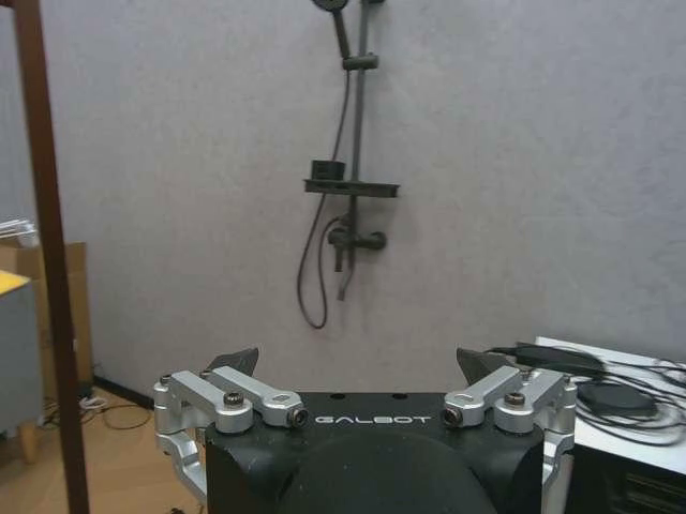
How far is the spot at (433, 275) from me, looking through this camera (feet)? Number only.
4.2
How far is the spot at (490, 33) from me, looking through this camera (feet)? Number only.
3.6
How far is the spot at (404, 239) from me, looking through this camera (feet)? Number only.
4.3
